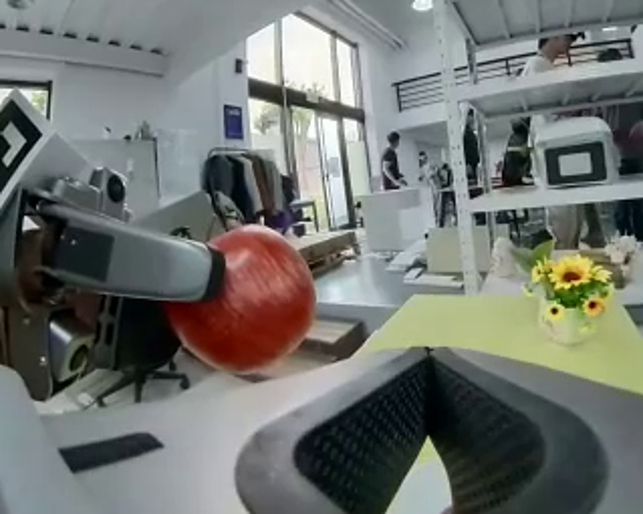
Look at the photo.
**Question:** checking depth order, the apple near column 242, row 297 or the spot at pixel column 218, row 140 nearer the camera?
**Answer:** The apple near column 242, row 297.

**Question:** I'd like the distance from the camera to the spot at pixel column 168, row 226.
**Answer:** 2.89 meters.

**Question:** Estimate how far from the lens the spot at pixel column 591, row 275 is.
**Answer:** 0.42 meters.

**Question:** Camera-to-spot at pixel column 327, row 85 range?
**Answer:** 5.79 meters.

